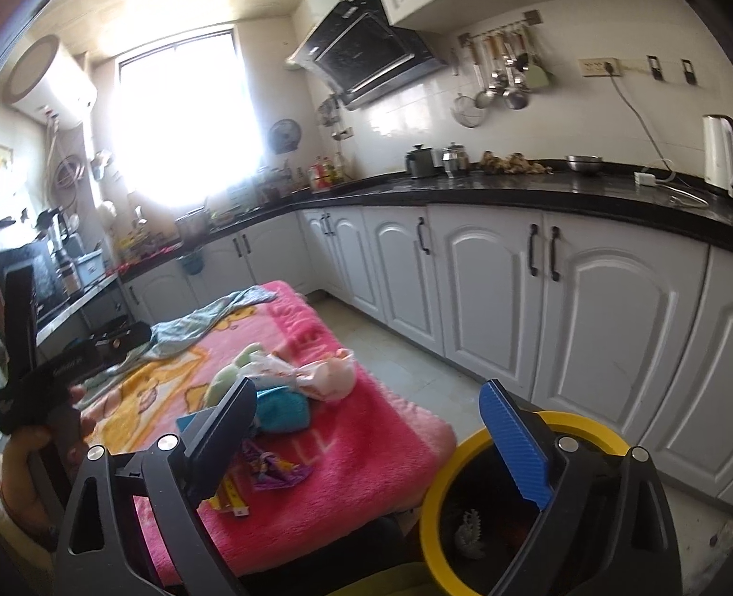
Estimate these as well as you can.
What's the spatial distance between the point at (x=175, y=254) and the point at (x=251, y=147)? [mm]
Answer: 1123 millimetres
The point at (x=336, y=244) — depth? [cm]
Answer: 157.5 centimetres
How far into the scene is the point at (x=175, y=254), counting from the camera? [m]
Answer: 1.522 metres
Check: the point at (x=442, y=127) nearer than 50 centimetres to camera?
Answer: No
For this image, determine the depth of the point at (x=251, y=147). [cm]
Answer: 204.2 centimetres
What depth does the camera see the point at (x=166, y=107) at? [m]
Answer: 1.566 metres
